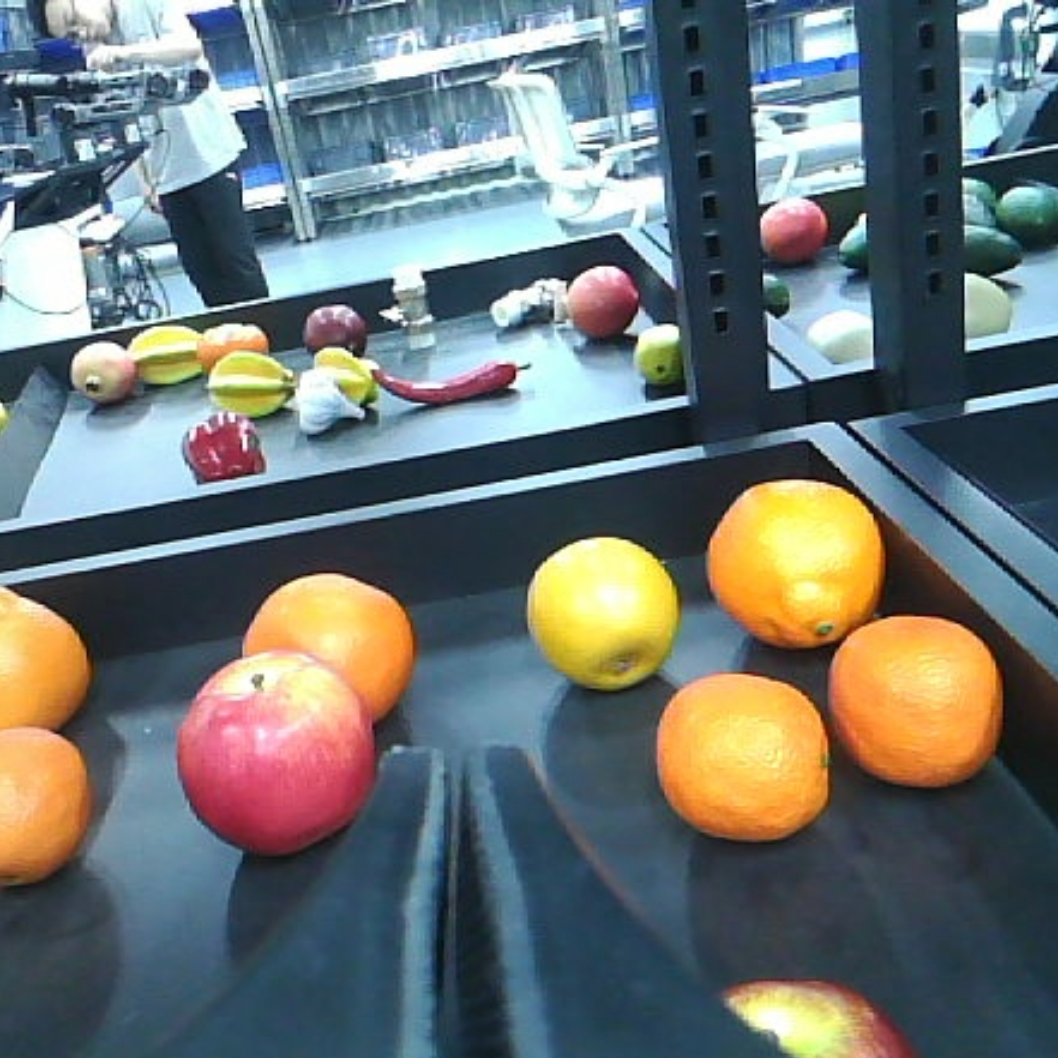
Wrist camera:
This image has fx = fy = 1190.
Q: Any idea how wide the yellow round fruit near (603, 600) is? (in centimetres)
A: I'd put it at 8.2 centimetres.
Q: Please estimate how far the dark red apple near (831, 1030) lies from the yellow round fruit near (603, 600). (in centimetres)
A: My estimate is 31.2 centimetres.
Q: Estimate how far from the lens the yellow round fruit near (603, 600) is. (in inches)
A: Approximately 24.8 inches.
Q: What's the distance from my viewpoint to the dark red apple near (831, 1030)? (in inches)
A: Depth: 13.2 inches.
